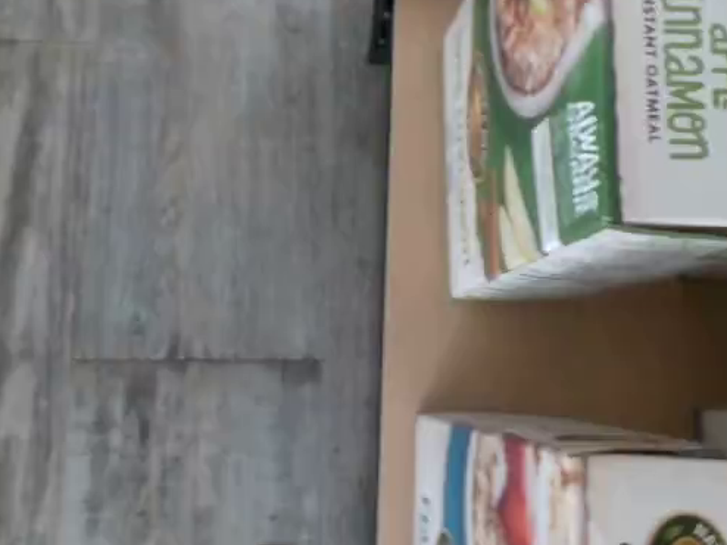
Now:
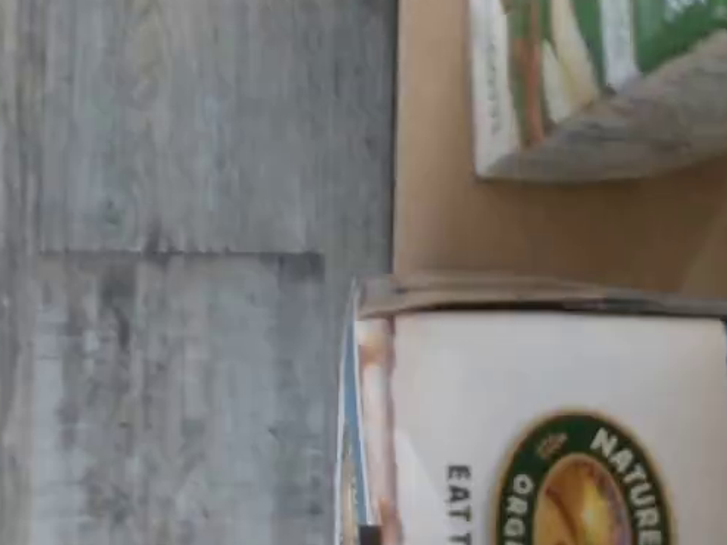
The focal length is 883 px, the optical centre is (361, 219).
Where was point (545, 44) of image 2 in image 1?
[501, 209]
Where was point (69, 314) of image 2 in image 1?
[98, 414]
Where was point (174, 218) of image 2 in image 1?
[192, 330]
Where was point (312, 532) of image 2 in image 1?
out of view
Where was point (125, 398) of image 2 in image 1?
[145, 489]
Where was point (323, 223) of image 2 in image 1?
[320, 334]
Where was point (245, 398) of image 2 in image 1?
[250, 489]
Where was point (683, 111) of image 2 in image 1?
[599, 267]
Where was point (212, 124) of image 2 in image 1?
[227, 249]
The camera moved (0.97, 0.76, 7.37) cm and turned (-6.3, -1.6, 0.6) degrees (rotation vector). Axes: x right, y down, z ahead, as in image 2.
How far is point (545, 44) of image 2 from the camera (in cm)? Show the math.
Match in image 1: (501, 209)
Lens distortion: small
Corrected for the turn = (501, 209) rotated by (6.3, 1.6, -0.6) degrees = (527, 109)
Disparity in y = 109 - 44 = 65 px
Pixels from centre = 109 - 219 = -110 px
Depth = (focal length * move down - pixels from centre * move ahead) / disparity = (883 * 0.76 - (-110) * 7.37) / 65 = (671.08 - (-810.7)) / 65 = 1481.78 / 65 = 22.8 cm
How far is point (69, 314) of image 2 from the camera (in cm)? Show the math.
Match in image 1: (98, 414)
Lens distortion: small
Corrected for the turn = (98, 414) rotated by (6.3, 1.6, -0.6) degrees = (131, 316)
Disparity in x = 131 - 69 = 62 px
Pixels from centre = 131 - 361 = -230 px
Depth = (focal length * move right - pixels from centre * move ahead) / disparity = (883 * 0.97 - (-230) * 7.37) / 62 = (856.51 - (-1695.1)) / 62 = 2551.61 / 62 = 41.2 cm
